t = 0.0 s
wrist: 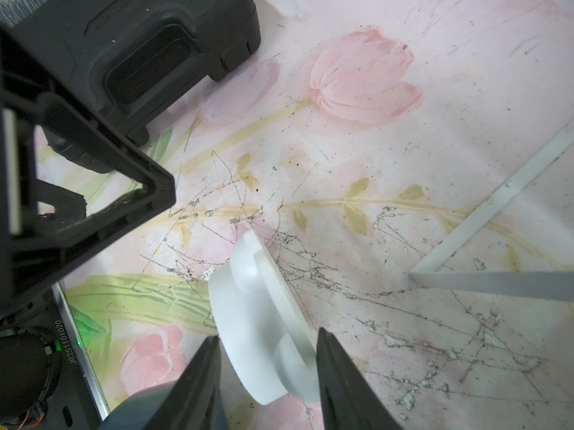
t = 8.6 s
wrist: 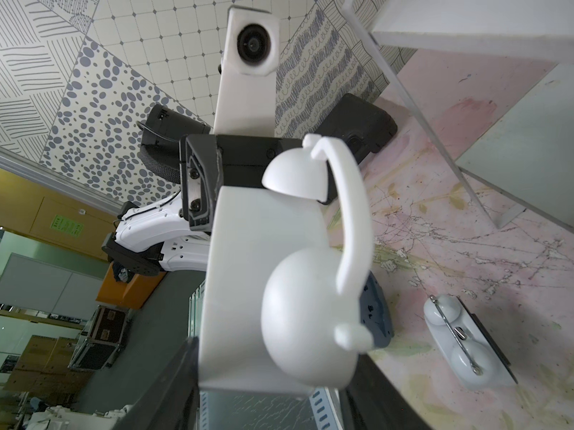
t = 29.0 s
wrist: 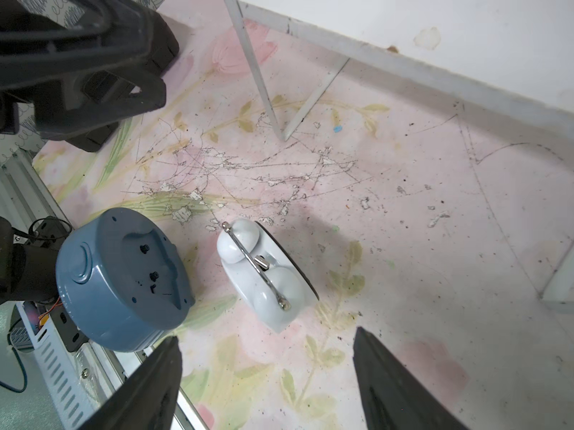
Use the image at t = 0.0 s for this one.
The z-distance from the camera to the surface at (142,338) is 211 millimetres.
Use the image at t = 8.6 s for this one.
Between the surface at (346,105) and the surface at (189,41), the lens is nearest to the surface at (189,41).
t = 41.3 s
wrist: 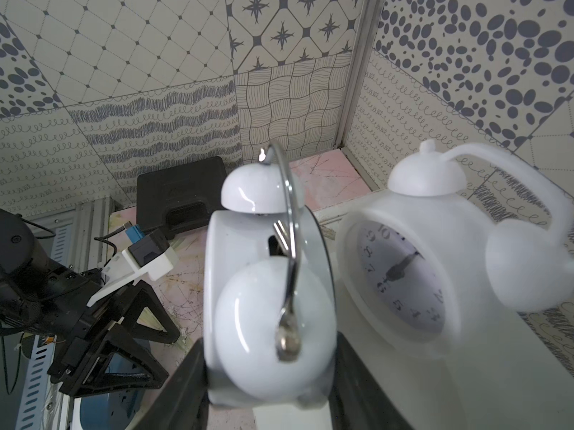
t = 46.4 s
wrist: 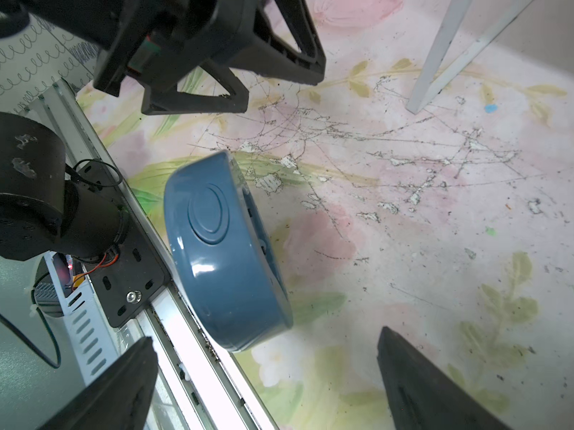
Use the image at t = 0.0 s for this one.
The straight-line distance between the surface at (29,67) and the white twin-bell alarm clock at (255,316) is 117 millimetres.
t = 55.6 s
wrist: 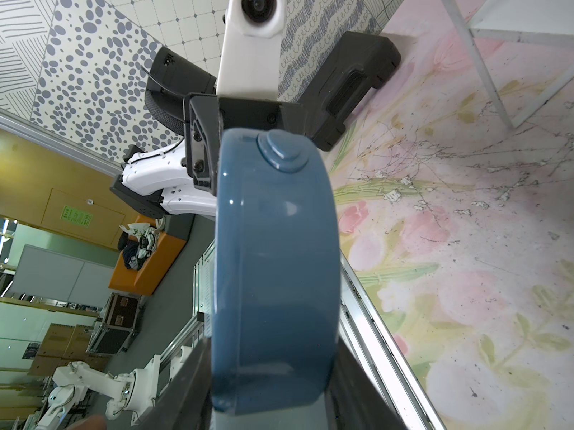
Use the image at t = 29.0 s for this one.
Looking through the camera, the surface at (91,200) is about 347 millimetres away.
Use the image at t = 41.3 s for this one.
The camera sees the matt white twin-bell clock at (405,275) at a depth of 147 millimetres.
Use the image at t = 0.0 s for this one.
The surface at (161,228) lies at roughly 234 millimetres from the camera.
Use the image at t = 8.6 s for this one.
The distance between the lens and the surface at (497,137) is 248 millimetres.
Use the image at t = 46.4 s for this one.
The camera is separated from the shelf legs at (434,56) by 198 millimetres.
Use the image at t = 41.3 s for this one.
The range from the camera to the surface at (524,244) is 108 millimetres.
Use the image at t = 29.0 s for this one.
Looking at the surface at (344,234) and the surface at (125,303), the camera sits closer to the surface at (125,303).
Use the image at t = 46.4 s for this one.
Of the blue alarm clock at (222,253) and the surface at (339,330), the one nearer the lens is the blue alarm clock at (222,253).
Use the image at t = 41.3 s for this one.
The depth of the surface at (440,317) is 132 millimetres.
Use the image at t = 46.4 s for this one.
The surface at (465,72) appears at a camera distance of 264 millimetres.
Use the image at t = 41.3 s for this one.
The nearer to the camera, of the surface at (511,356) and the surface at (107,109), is the surface at (511,356).
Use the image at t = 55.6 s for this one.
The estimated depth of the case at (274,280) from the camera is 71 millimetres.
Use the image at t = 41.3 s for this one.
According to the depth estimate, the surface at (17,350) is 421 millimetres from the camera.
